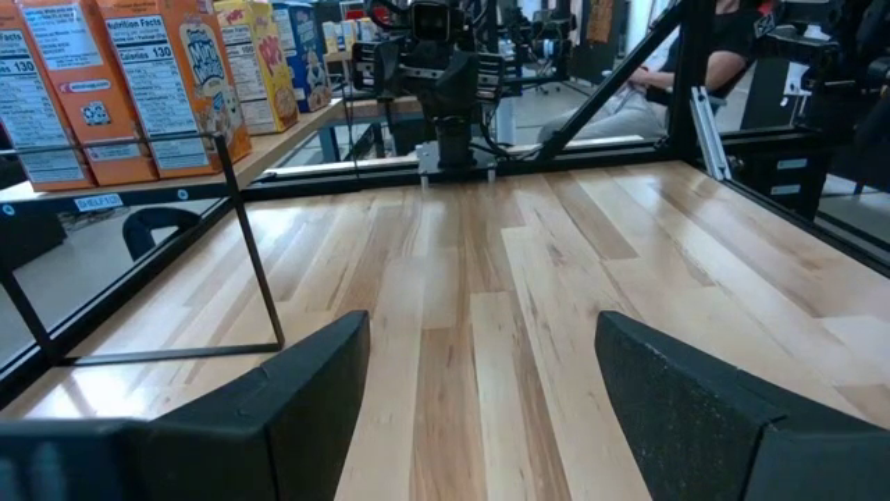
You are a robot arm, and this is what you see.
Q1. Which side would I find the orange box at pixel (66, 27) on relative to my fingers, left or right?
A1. Left.

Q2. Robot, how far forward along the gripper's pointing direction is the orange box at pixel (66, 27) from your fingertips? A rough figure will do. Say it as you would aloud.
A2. Eight inches.

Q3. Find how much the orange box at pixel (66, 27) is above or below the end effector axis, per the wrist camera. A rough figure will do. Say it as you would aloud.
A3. Up: four inches.

